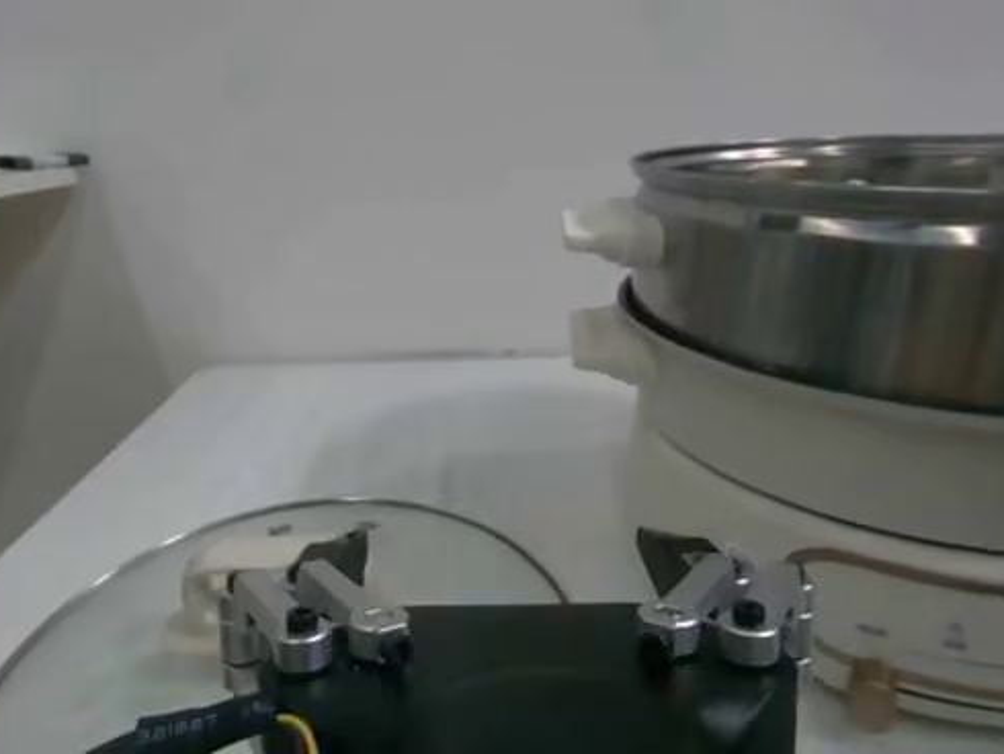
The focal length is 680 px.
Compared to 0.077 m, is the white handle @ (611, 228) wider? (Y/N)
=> N
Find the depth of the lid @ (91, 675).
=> about 0.33 m
